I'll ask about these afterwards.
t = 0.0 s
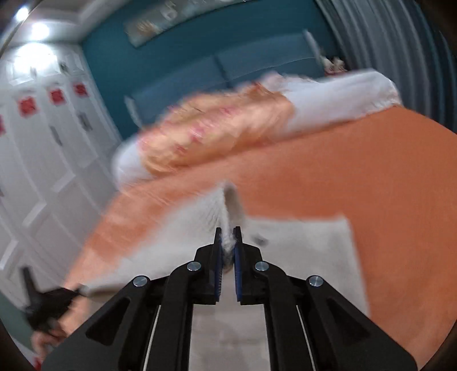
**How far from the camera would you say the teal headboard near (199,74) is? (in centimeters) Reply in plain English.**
The teal headboard near (199,74) sits about 136 cm away.

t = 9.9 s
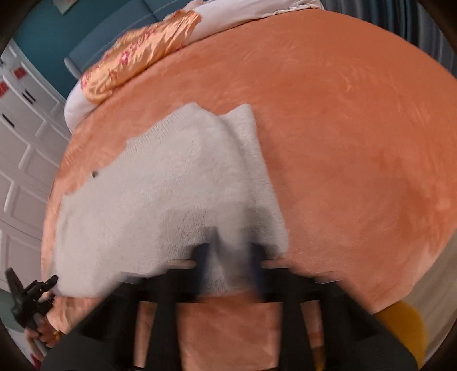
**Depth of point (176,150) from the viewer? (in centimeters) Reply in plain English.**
Around 22 cm.

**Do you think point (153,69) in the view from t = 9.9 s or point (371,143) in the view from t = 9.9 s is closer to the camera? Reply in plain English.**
Point (371,143) in the view from t = 9.9 s is closest.

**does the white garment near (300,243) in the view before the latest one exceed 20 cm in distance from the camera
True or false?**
True

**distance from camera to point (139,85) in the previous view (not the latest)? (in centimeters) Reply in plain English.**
144 cm from the camera.

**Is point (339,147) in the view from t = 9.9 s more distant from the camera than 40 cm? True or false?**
False

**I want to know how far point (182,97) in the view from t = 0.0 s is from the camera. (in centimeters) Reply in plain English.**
Maybe 144 cm.

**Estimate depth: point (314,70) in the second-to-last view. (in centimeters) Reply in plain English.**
I'd estimate 126 cm.

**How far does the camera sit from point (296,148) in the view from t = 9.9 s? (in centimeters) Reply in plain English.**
That's 18 cm.

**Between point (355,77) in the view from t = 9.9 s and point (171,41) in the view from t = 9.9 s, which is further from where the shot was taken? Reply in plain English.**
The farther one is point (171,41) in the view from t = 9.9 s.

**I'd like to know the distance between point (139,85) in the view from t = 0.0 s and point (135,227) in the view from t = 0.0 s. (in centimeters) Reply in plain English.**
Somewhere around 161 cm.

